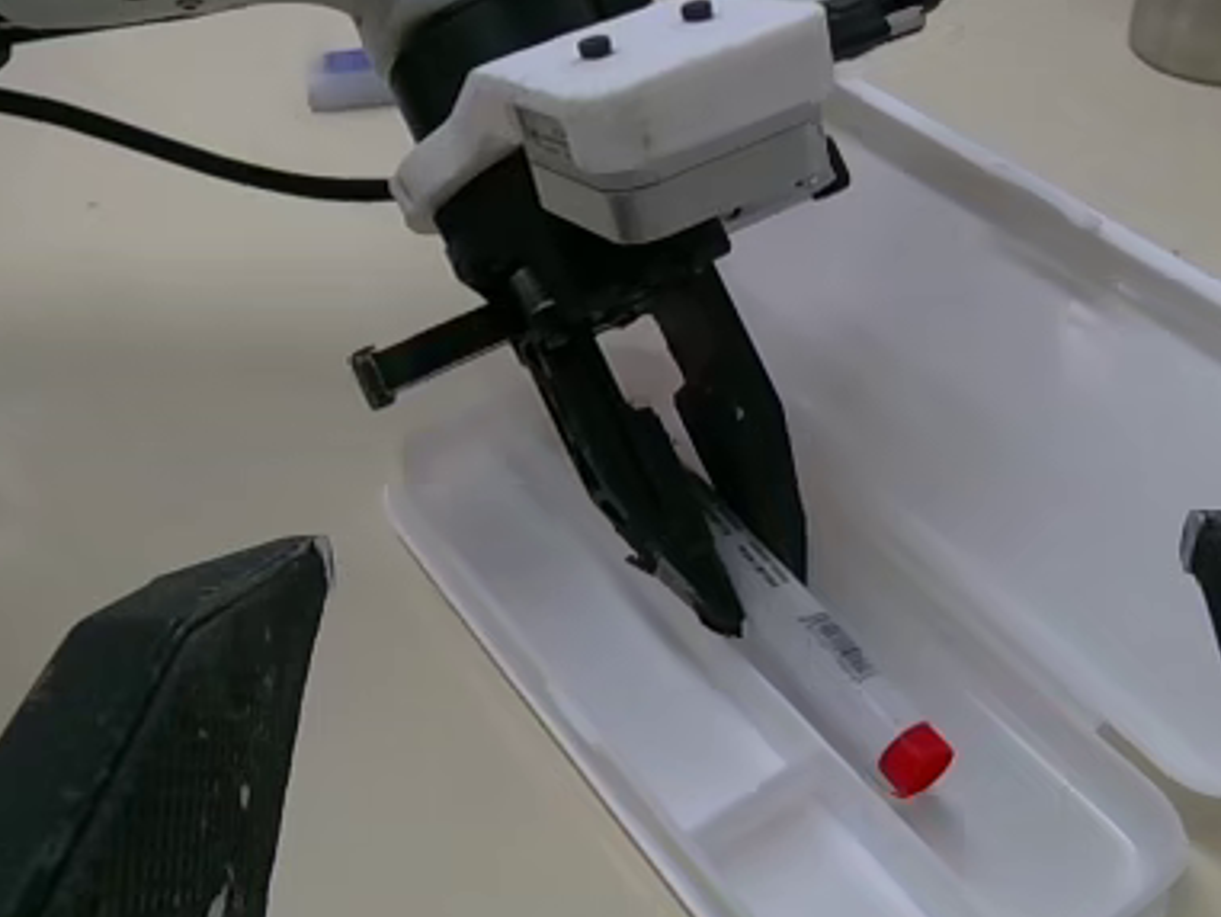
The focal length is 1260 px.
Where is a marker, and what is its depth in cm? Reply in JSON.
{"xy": [802, 649], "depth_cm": 27.6}
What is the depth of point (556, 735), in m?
0.281
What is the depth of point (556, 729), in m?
0.281
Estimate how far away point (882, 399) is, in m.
0.301
